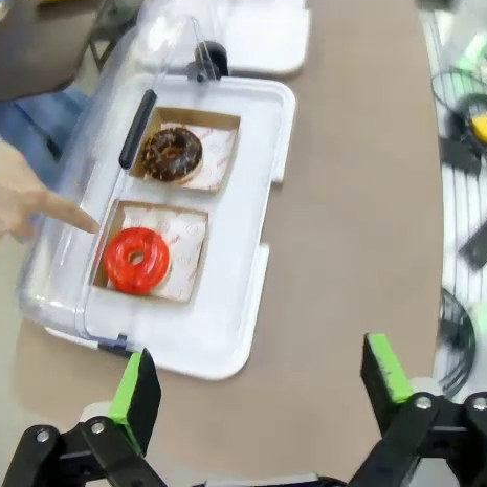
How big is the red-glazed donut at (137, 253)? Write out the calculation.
True span ≈ 9.0 cm
Edge pixels: (136, 227), (136, 293)
Span in pixels = 293 - 227 = 66 px
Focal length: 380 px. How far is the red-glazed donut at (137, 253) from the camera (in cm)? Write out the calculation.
Distance from the camera = focal length · true span / span in pixels = 380 · 9.0 / 66 = 51.8 cm
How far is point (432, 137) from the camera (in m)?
0.54
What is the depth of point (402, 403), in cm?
9.5
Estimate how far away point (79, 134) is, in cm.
41.2
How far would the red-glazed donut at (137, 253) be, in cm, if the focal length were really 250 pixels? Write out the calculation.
Distance from the camera = focal length · true span / span in pixels = 250 · 9.0 / 66 = 34.1 cm
